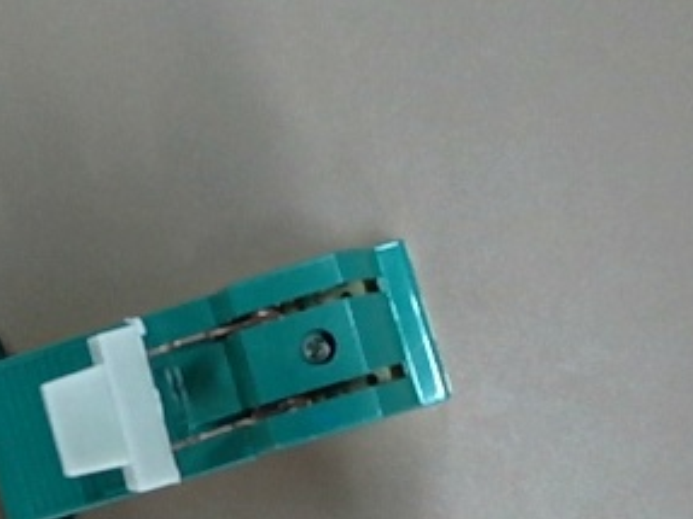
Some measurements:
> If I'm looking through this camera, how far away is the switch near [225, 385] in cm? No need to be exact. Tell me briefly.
23 centimeters or so.
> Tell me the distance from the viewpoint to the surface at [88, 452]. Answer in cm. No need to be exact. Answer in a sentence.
It's roughly 21 centimeters from the lens.
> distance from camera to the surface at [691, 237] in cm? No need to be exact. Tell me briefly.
Roughly 27 centimeters from the viewpoint.
